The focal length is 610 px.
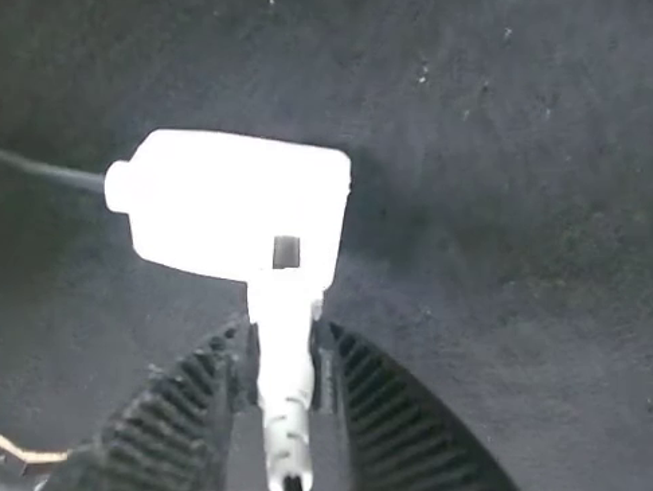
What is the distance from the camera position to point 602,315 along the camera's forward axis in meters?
0.165

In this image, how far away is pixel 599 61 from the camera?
0.412 ft

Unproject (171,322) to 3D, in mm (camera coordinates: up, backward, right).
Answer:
(-23, -186, -48)

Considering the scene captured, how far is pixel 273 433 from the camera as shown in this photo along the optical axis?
0.117 meters

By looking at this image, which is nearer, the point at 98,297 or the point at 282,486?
the point at 282,486

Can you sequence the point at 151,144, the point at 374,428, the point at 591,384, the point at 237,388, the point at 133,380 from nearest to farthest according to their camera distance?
1. the point at 374,428
2. the point at 237,388
3. the point at 151,144
4. the point at 591,384
5. the point at 133,380

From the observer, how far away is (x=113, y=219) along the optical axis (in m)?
0.165

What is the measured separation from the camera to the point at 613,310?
0.163m

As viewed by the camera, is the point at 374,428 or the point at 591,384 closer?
the point at 374,428

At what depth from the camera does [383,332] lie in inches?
7.00

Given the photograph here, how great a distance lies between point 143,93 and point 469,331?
10.7cm

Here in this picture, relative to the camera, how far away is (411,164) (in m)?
0.144

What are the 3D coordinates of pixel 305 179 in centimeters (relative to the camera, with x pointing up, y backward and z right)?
(1.5, -13.5, -0.5)

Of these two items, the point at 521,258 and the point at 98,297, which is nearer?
the point at 521,258

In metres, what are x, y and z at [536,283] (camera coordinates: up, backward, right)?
(-0.010, -0.161, 0.055)

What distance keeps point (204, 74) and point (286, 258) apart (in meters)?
0.045

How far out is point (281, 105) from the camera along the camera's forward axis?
139mm

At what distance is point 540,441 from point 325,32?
148 mm

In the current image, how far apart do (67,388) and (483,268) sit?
14.8 cm

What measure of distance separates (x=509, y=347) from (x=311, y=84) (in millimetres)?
95

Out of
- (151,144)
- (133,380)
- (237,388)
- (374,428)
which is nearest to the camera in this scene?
(374,428)

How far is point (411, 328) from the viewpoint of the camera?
176 millimetres
